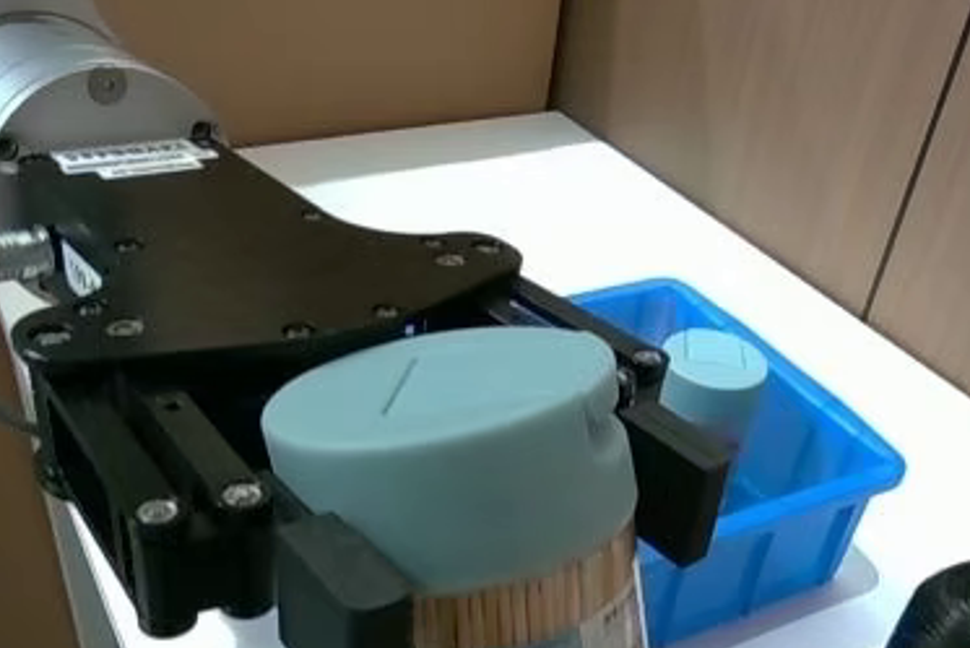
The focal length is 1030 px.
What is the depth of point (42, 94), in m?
0.205
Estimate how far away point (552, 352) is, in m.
0.142
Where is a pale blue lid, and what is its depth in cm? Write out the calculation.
Pixel: (471, 446)
Edges: (300, 494), (618, 423)
Size in pixels = √((618 − 300)² + (494 − 423)²) = 326 px
Physical size ≈ 4.1 cm
Depth = focal length × physical size / size in pixels = 1030 × 4.1 / 326 = 13.0 cm
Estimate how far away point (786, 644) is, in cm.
44.9
